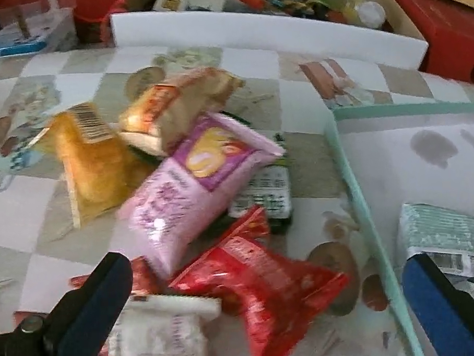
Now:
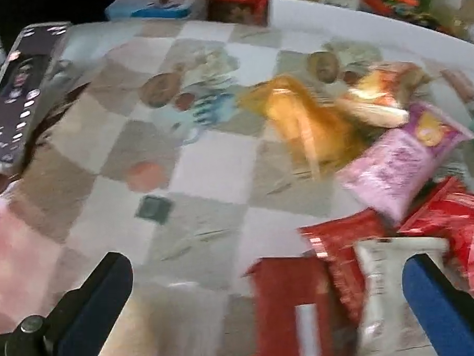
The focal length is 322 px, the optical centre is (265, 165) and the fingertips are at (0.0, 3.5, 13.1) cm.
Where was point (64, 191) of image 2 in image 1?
out of view
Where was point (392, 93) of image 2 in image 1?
[152, 116]
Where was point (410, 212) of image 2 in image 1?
[188, 260]
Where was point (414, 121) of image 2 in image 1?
[189, 145]
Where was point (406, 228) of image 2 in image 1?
[176, 282]
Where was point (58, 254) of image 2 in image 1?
out of view
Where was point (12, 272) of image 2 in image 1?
out of view
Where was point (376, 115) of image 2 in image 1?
[144, 144]
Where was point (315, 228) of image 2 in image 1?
[83, 278]
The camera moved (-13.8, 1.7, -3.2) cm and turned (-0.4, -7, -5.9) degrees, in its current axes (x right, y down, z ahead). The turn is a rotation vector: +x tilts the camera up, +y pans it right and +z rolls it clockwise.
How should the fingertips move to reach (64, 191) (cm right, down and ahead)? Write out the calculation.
Match in image 1: out of view, so can't triangulate
Depth ≈ 21.3 cm
Right of the camera ≈ -15.5 cm
Down from the camera ≈ 2.0 cm
Offset = (right, down, depth) - fingertips = (-15.5, 2.0, 21.3) - (0.0, 3.5, 13.1) = (-15.5, -1.5, 8.2) cm
Would the fingertips close on that exact spot? no
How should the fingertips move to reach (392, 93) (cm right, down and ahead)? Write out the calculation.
Match in image 1: (152, 116)
Lens distortion: too large to triangulate
Depth ≈ 22.8 cm
Right of the camera ≈ 9.7 cm
Down from the camera ≈ -5.5 cm
Offset = (right, down, depth) - fingertips = (9.7, -5.5, 22.8) - (0.0, 3.5, 13.1) = (9.7, -9.0, 9.7) cm
Would the fingertips close on that exact spot? no
